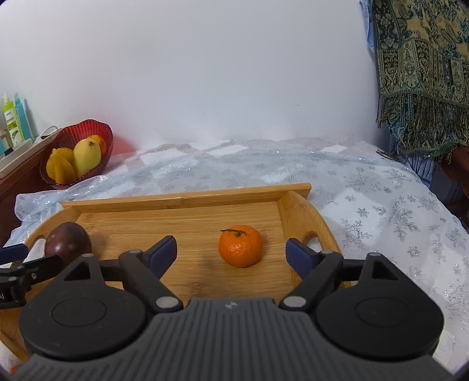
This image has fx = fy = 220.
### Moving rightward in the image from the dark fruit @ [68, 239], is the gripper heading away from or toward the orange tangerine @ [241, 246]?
toward

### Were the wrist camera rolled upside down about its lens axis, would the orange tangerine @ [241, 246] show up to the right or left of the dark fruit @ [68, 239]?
left

